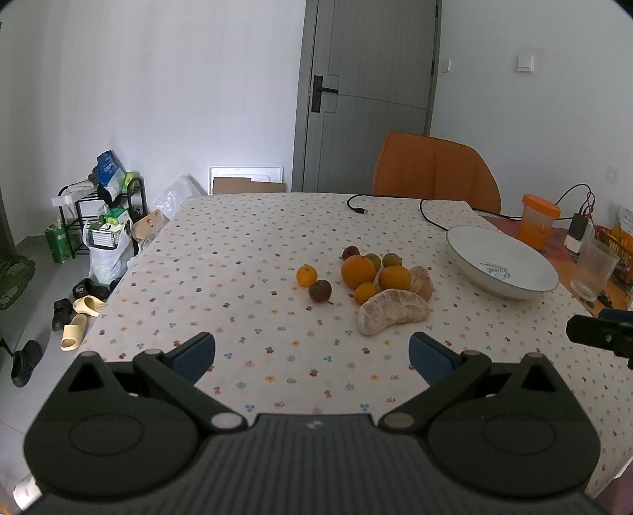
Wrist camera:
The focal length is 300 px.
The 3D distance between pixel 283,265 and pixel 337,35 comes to 168 cm.
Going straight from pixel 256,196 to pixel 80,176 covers 182 cm.
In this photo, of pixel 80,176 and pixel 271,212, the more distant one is pixel 80,176.
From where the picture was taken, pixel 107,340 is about 24 cm away.
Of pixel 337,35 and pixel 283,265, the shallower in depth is pixel 283,265.
